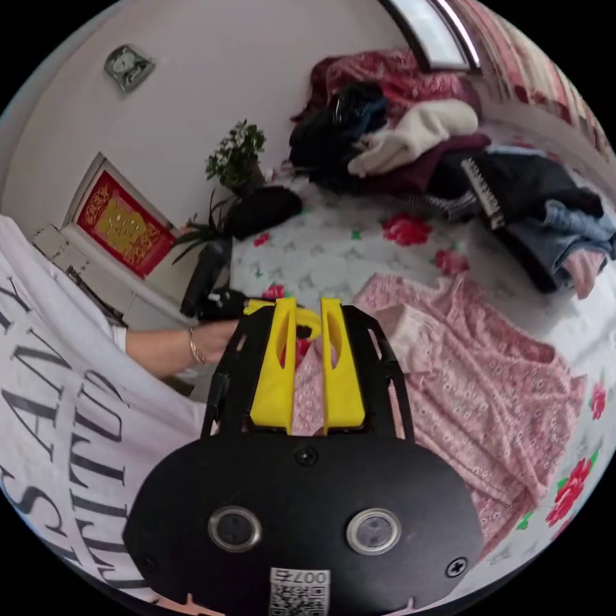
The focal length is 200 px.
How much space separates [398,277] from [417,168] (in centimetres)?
25.4

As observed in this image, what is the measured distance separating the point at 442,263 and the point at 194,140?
1.475m

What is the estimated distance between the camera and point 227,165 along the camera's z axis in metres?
0.758

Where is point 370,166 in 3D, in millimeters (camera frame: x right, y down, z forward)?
(170, -369, 426)

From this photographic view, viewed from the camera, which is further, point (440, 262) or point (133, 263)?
point (133, 263)

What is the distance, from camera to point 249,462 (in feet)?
0.138

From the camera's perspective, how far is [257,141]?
70.6cm

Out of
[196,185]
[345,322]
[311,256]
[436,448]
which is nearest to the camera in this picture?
[345,322]

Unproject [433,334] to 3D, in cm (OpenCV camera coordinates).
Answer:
(19.0, 4.0, 26.2)

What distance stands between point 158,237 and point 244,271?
4.616ft

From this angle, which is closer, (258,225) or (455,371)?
(455,371)

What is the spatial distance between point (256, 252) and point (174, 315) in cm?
176.0

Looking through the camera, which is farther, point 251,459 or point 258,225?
point 258,225

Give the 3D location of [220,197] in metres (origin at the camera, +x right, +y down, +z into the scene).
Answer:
(-0.532, -0.680, 1.019)

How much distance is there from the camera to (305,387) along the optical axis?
0.304 m

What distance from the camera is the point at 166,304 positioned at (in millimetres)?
1724

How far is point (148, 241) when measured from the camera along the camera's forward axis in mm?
1302

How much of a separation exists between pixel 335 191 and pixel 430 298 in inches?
21.23

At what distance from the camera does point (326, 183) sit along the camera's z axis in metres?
0.645

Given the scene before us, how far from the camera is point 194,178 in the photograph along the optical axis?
1016mm

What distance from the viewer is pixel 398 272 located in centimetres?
36.0

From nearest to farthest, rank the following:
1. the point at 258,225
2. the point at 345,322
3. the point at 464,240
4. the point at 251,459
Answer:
the point at 251,459, the point at 345,322, the point at 464,240, the point at 258,225

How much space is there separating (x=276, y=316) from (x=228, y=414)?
2.19 inches
